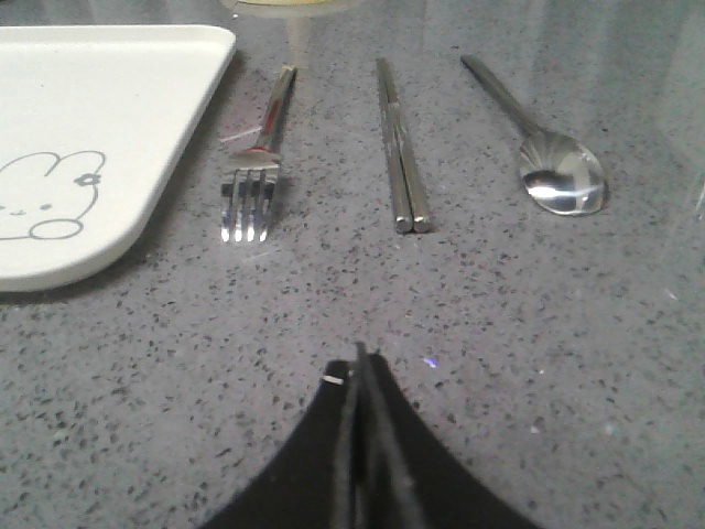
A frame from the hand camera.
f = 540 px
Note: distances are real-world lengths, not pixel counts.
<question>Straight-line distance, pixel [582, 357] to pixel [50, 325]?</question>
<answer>~16.9 centimetres</answer>
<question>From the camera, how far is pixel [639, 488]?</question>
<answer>~13.3 centimetres</answer>
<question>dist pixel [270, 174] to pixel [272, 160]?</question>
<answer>~0.9 centimetres</answer>
